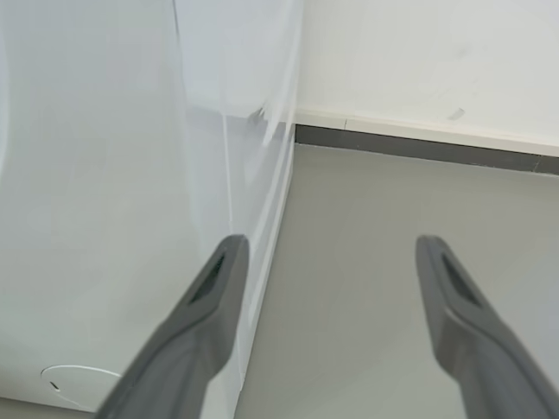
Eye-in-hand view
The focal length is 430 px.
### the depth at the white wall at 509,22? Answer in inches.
26.8 in

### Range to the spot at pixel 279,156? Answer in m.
0.592 m

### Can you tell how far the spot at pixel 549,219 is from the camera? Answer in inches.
29.0 in

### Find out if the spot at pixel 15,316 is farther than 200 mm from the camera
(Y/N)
Y

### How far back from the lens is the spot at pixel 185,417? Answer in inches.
2.8 in

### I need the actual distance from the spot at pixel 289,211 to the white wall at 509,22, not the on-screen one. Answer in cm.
49.0 cm

